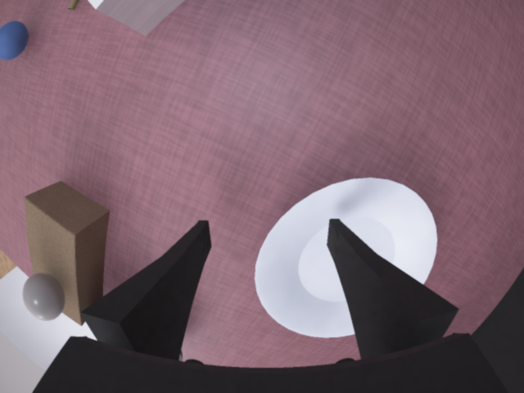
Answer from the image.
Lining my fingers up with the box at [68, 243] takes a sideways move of 13.8cm left.
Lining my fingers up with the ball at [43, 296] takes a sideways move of 16.3cm left.
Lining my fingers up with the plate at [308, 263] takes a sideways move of 2.9cm right.
